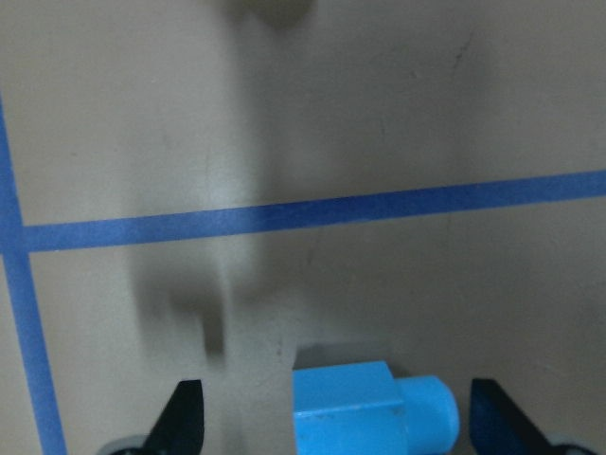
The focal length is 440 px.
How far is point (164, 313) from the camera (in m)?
0.170
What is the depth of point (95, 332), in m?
0.170
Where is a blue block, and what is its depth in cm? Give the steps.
Position in the image: (354, 409)
Edge pixels: (294, 408), (455, 408)
Size in pixels = 455 - 294 = 161 px
Actual size ~ 5.8 cm
Depth = focal length * actual size / size in pixels = 440 * 5.8 / 161 = 15.9 cm
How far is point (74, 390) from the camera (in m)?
0.174
